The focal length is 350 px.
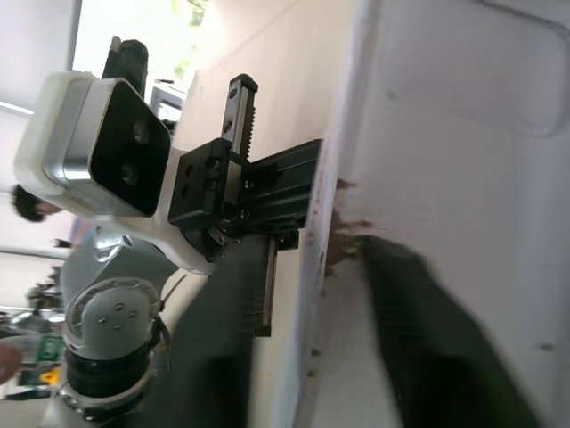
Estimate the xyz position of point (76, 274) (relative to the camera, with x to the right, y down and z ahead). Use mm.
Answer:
(-140, 41, 238)

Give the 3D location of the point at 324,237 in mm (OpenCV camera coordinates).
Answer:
(11, 6, 92)

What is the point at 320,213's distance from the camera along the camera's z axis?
9.5 centimetres

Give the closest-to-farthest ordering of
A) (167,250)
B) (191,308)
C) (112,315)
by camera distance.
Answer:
(191,308), (167,250), (112,315)

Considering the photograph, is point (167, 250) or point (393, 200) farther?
point (167, 250)

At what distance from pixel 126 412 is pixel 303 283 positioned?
0.802ft

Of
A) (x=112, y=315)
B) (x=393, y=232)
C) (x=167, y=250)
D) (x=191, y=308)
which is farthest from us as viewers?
(x=112, y=315)

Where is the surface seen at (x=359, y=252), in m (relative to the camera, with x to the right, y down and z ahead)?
(0.019, 0.009, 0.085)

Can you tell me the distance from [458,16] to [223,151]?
0.099 metres

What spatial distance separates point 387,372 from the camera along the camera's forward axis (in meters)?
0.069

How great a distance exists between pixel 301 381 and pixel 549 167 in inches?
4.16

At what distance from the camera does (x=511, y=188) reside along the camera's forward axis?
0.373ft

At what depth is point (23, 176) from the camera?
0.110 m

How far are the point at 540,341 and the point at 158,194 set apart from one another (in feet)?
0.474

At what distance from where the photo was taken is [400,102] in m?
0.110

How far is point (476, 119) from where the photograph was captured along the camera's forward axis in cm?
11.6

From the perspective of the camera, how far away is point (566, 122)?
117 millimetres

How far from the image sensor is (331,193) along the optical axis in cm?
9.5

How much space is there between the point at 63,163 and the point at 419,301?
0.109 m

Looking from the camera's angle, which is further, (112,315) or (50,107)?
(112,315)

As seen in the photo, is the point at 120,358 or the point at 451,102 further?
the point at 120,358

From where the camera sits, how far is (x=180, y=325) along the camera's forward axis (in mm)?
66

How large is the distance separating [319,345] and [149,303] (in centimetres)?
18.6
